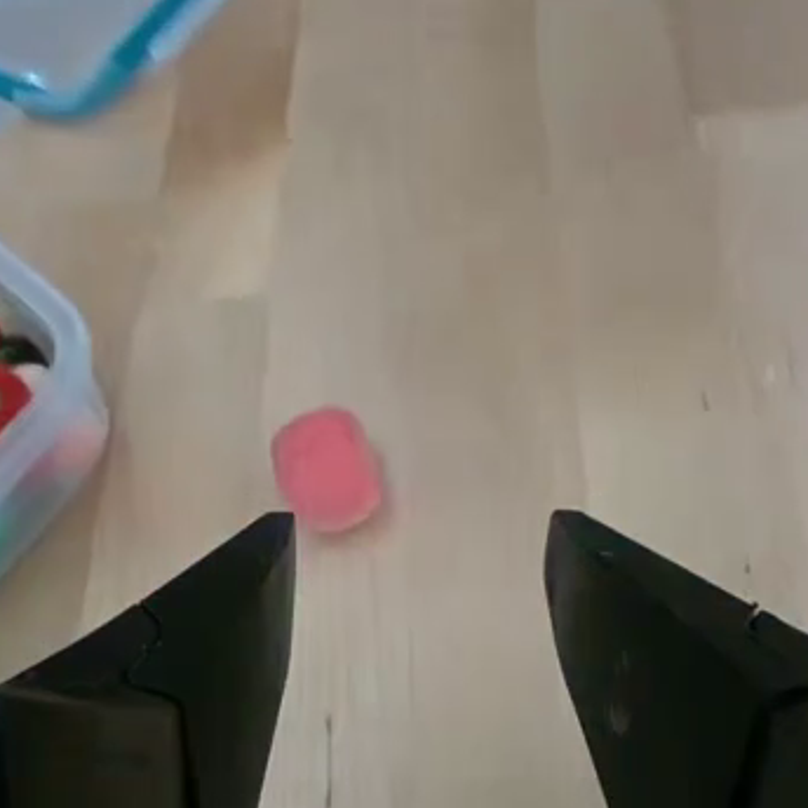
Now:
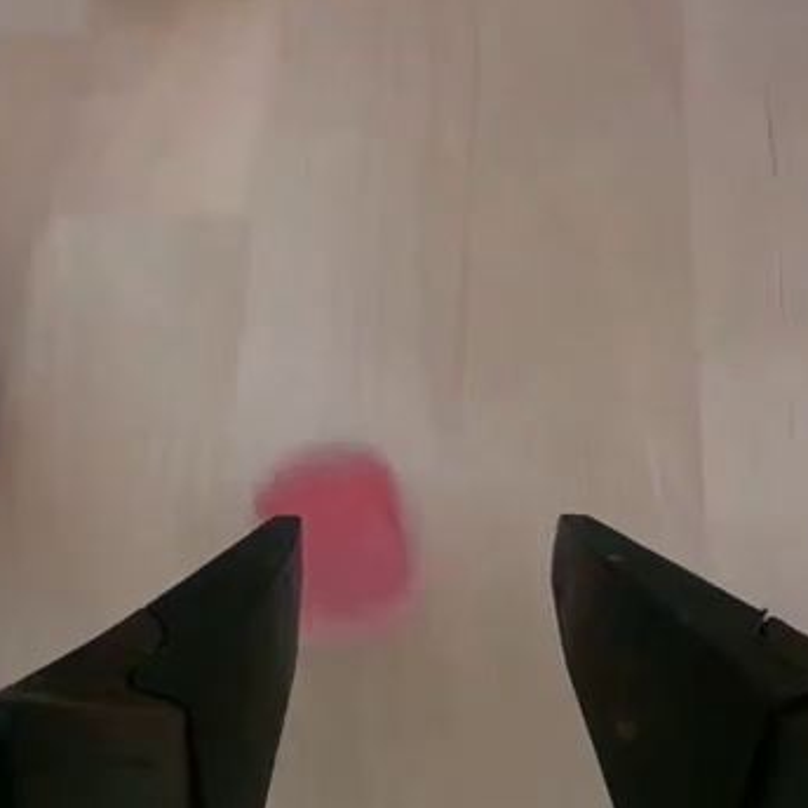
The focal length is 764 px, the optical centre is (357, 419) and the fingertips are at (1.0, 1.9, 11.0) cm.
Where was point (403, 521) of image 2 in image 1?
[369, 454]
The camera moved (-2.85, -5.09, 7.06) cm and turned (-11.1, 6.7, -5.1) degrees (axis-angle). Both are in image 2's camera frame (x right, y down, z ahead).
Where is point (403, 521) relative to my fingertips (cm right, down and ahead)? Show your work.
In image 1: (369, 454)
Lens distortion: small
Corrected for the turn = (369, 454) rotated by (11.1, -6.7, 5.1) degrees = (282, 302)
Parallax in y = 302 - 521 = -219 px
Pixels from centre = 302 - 419 = -117 px
Depth = (focal length * move down - pixels from centre * move ahead) / parallax = (764 * (-5.09) - (-117) * 7.06) / (-219) = (-3888.76 - (-826.02)) / (-219) = -3062.74 / (-219) = 14.0 cm
Right of the camera = (x - centre x) * depth / focal length = (403 - 357) * 14.0 / 764 = 0.8 cm
Down from the camera = (y - centre y) * depth / focal length = (521 - 419) * 14.0 / 764 = 1.9 cm
From the fingertips = (right, down, depth) - fingertips = (0.8, 1.9, 14.0) - (1.0, 1.9, 11.0) = (-0.2, 0.0, 3.0) cm
Is that point where the fingertips would close? no
